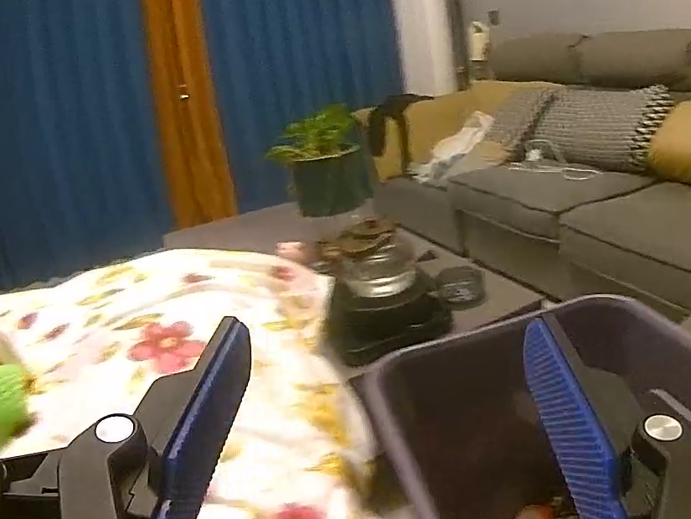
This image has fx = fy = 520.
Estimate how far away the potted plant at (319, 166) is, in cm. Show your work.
Real span ~ 19.2 cm
Edges: (291, 180), (361, 148)
Span in pixels = sqrt((361 - 291)**2 + (180 - 148)**2) = 77 px
Distance = focal length * real span / span in pixels = 520 * 19.2 / 77 = 129.7 cm
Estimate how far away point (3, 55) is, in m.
2.296
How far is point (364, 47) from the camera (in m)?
3.274
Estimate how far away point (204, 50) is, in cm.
285.9
